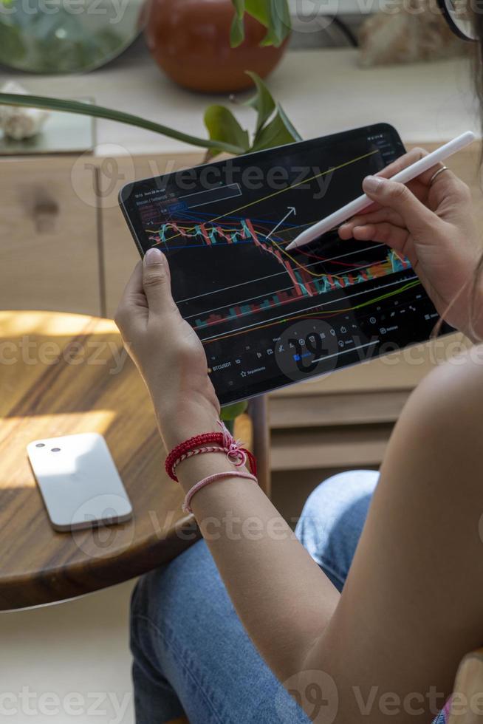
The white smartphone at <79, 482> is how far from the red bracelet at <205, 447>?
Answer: Around 7.6 inches
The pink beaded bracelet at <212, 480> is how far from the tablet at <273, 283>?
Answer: Around 8.8 inches
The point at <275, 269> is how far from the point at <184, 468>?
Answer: Around 8.9 inches
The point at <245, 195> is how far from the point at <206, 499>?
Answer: Around 11.8 inches
